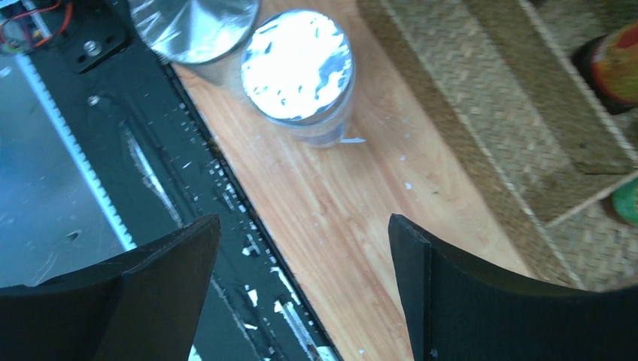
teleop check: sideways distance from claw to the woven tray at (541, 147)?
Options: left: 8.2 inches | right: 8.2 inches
right: 8.2 inches
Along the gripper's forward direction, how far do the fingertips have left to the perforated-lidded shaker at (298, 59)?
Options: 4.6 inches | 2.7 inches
2.7 inches
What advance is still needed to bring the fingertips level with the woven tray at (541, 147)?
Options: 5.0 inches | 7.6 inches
5.0 inches
